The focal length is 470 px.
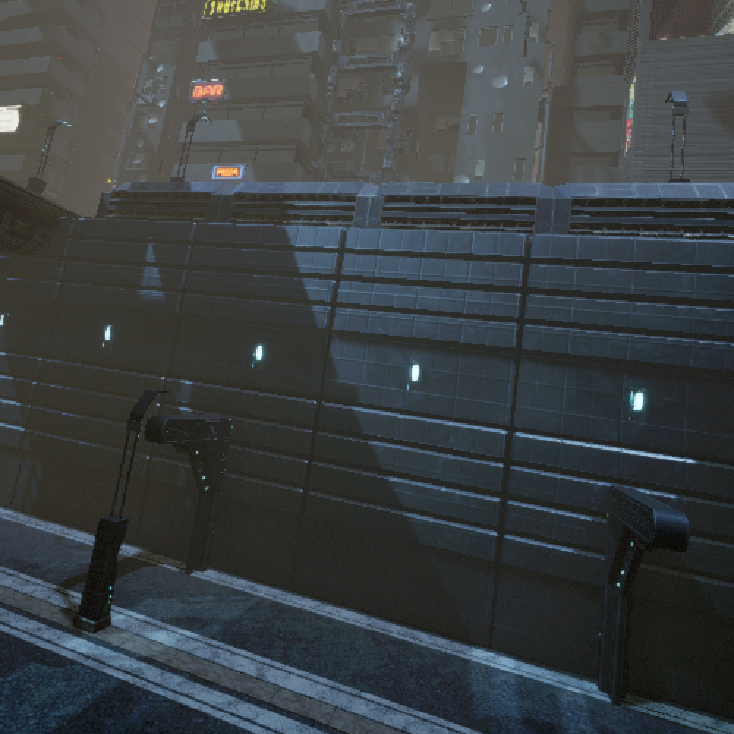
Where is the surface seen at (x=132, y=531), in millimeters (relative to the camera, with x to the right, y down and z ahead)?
(-8323, 5732, 16833)

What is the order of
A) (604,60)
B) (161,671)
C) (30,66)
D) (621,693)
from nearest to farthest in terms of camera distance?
(161,671) < (621,693) < (604,60) < (30,66)

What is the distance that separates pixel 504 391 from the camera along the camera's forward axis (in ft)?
46.6

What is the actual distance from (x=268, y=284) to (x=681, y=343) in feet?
41.4

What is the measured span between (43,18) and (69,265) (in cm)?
3711

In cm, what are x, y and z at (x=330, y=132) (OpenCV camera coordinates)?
(-236, -1509, 2882)

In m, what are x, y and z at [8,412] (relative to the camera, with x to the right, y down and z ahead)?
(-14.48, 1.77, 18.58)

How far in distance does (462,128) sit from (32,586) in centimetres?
2976

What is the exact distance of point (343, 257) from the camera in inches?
618

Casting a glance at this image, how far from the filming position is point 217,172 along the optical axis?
1126 inches

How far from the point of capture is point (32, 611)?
38.0 ft

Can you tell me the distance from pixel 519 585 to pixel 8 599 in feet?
43.5

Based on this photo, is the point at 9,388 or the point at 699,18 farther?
the point at 699,18

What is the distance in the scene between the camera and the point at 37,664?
386 inches

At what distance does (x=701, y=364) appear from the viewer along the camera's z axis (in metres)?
12.8

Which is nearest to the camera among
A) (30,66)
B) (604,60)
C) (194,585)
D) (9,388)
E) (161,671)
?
(161,671)

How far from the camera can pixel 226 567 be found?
623 inches

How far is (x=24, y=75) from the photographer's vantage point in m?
37.3

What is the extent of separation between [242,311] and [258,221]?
3.59 meters

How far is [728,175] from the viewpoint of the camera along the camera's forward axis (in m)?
23.0

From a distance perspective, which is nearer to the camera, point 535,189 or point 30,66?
point 535,189

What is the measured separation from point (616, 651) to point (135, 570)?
13444 mm

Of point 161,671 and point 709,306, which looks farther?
point 709,306
